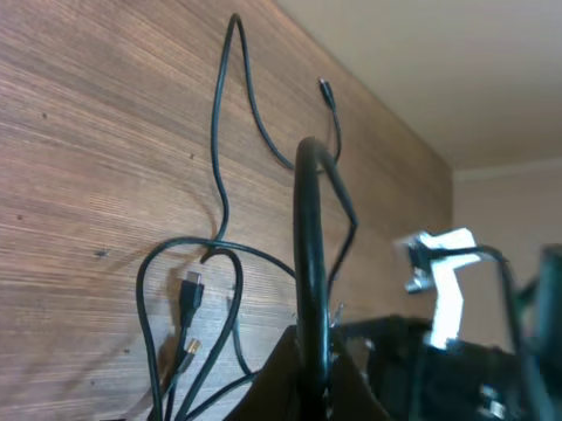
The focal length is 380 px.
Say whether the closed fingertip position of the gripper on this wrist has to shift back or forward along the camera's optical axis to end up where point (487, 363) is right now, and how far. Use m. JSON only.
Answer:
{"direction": "forward", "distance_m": 0.118}

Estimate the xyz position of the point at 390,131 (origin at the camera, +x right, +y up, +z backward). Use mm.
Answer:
(210, 151, -712)

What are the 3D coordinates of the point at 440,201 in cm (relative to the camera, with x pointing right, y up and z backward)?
(37.9, 2.1, -86.8)

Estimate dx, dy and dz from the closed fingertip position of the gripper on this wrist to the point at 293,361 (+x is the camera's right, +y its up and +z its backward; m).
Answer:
(-0.005, 0.005, 0.022)

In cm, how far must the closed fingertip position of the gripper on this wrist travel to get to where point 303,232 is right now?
3.4

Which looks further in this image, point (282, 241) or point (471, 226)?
point (471, 226)

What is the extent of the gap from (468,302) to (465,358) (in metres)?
0.720

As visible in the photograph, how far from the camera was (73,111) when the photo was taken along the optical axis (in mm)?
315

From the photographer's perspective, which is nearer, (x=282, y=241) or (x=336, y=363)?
(x=336, y=363)

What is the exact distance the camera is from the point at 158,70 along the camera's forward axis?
0.372m

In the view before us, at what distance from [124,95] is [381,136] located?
46.5 cm

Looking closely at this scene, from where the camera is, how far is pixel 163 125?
0.371m

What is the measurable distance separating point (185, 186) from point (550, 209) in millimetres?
799

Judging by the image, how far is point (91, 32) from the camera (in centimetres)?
33.1

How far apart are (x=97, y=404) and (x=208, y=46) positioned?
35.3 cm

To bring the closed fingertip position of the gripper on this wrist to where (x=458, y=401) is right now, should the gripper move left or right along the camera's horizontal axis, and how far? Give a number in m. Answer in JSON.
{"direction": "right", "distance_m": 0.095}

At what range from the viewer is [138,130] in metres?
0.352

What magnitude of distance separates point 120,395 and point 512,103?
0.721 m

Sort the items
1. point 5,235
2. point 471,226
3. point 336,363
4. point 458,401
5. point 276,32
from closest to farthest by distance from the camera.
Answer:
point 336,363
point 458,401
point 5,235
point 276,32
point 471,226

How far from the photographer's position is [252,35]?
46.7 centimetres

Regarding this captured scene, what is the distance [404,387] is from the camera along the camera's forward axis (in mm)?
225

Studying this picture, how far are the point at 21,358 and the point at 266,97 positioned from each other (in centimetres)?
35.2

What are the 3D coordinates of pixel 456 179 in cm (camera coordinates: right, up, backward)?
(45.4, 8.1, -94.7)

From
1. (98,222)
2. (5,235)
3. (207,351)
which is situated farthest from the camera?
(207,351)

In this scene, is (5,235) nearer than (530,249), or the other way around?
(5,235)

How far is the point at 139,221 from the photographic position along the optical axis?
34.5 centimetres

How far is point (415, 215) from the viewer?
0.758 metres
